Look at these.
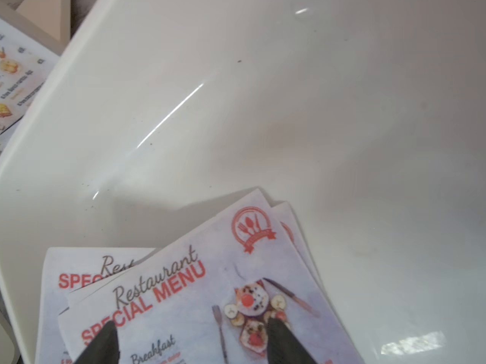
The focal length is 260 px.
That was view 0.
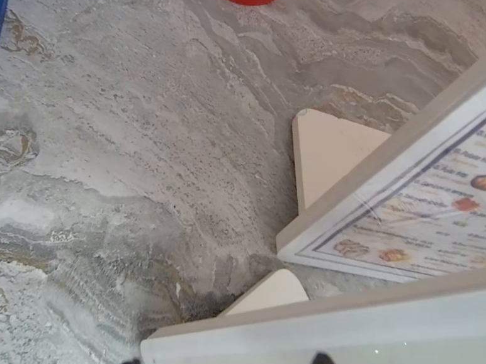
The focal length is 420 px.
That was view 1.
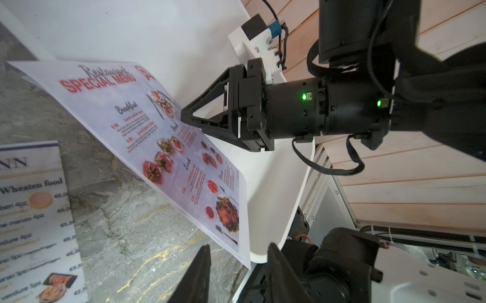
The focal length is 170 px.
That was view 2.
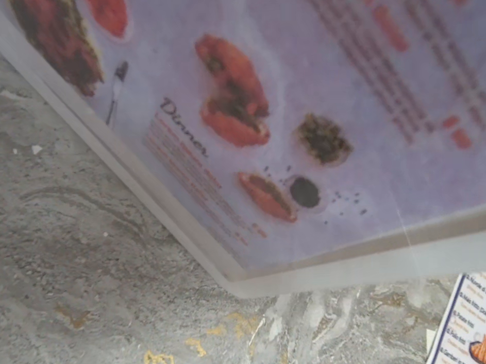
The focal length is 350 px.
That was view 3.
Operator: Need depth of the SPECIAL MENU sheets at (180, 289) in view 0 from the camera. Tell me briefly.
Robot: 150 mm.
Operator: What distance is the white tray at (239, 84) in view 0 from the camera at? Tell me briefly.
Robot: It's roughly 148 mm from the lens.
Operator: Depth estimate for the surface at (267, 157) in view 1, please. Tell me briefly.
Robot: It's 298 mm away.
